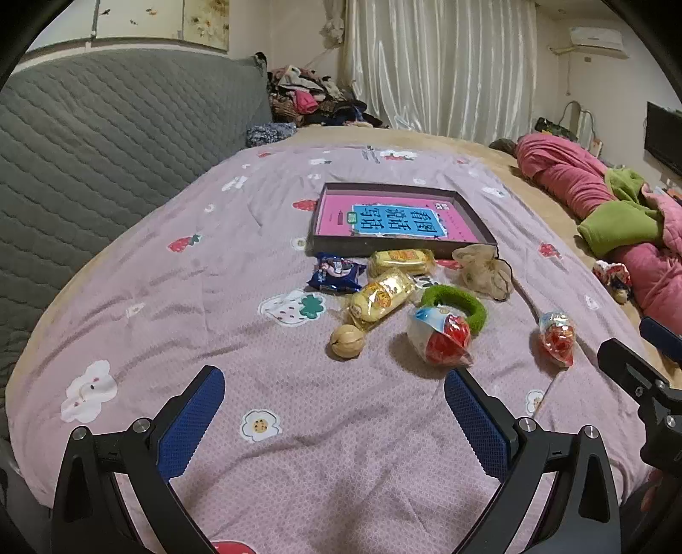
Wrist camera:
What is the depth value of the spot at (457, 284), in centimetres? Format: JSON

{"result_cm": 33.1}

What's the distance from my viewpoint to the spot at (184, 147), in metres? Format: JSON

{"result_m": 0.694}

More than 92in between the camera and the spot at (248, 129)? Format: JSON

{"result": false}

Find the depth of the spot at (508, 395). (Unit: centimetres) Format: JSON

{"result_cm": 20.1}

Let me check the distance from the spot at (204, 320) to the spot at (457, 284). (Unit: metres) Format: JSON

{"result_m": 0.325}

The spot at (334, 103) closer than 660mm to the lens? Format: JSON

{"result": false}

